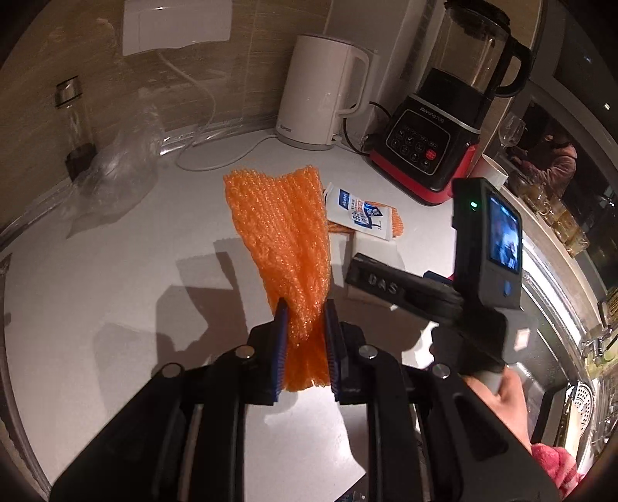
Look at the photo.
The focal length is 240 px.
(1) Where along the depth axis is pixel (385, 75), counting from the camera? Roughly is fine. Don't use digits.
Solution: three hundred eighty-one millimetres
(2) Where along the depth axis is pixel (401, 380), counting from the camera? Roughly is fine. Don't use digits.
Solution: sixty-one millimetres
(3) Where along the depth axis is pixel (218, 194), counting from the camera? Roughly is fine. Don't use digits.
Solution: three hundred thirty-seven millimetres
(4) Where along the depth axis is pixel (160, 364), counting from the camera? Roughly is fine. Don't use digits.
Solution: one hundred seventy-six millimetres
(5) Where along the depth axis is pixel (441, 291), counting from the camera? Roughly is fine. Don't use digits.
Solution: one hundred twenty-one millimetres
